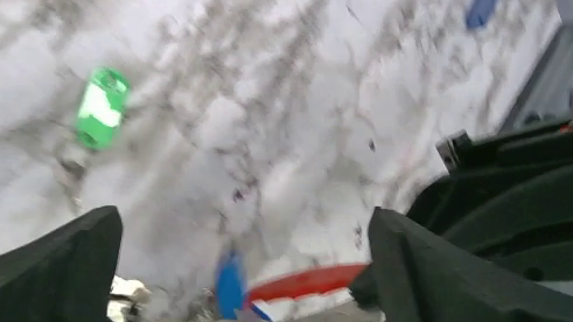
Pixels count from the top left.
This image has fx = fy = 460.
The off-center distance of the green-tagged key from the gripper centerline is 0.088 m to the left.
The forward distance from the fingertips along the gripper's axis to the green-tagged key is 0.126 m.
